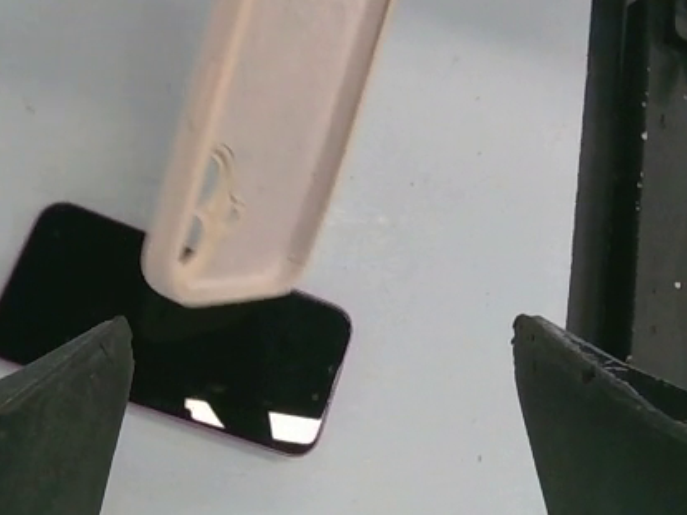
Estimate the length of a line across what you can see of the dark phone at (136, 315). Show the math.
Real size ~ 14.6 cm
Edge pixels: (12, 273), (334, 382)
Size in the image = sqrt((334 - 12)**2 + (382 - 273)**2) = 340 px
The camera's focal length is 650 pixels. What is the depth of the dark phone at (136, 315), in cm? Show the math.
Distance = focal length * real size / size in the image = 650 * 14.6 / 340 = 27.9 cm
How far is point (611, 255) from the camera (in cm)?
37.1
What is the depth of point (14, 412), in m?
0.097
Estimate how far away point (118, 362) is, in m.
0.142
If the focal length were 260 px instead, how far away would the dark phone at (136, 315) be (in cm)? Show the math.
Distance = focal length * real size / size in the image = 260 * 14.6 / 340 = 11.2 cm
